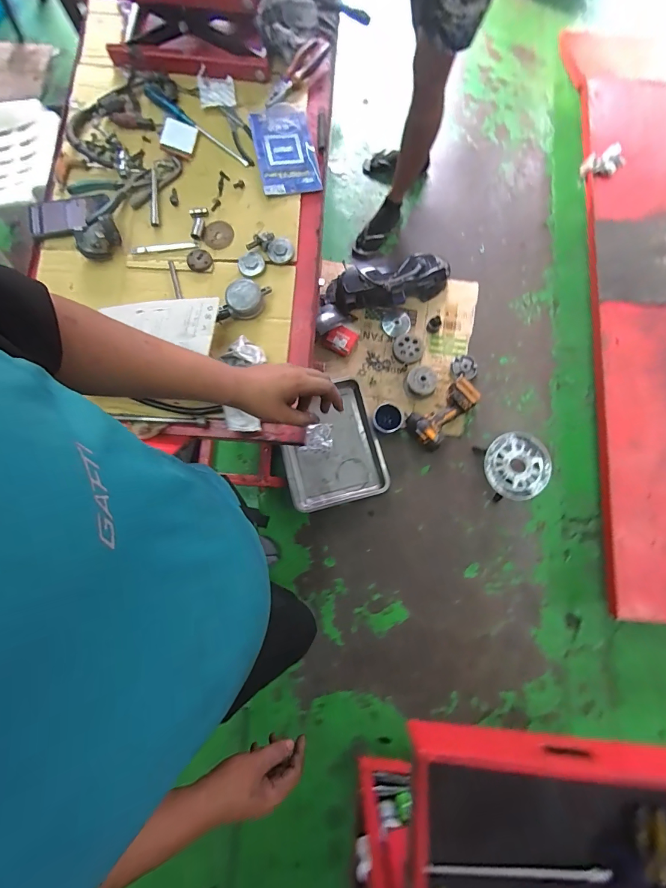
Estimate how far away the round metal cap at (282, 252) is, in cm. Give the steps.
Opposite edges: (265, 251), (295, 251)
Physical span: about 6.1 cm
Span in the image = 295 - 265 = 30 px
Focal length: about 380 px
Depth = focal length * physical span / span in the image = 380 * 6.1 / 30 = 77.3 cm
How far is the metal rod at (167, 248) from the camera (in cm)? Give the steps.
Opposite edges: (130, 251), (196, 245)
Physical span: about 13.9 cm
Span in the image = sqrt((196 - 130)^2 + (251 - 245)^2) = 66 px
Depth = focal length * physical span / span in the image = 380 * 13.9 / 66 = 80.0 cm
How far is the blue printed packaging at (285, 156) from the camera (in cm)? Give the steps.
Opposite edges: (274, 105), (294, 195)
Physical span: about 20.0 cm
Span in the image = sqrt((294 - 274)^2 + (195 - 105)^2) = 92 px
Depth = focal length * physical span / span in the image = 380 * 20.0 / 92 = 82.6 cm
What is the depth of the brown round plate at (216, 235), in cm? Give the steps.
Opposite edges: (202, 235), (234, 235)
Physical span: about 6.7 cm
Span in the image = 234 - 202 = 32 px
Depth = focal length * physical span / span in the image = 380 * 6.7 / 32 = 79.6 cm
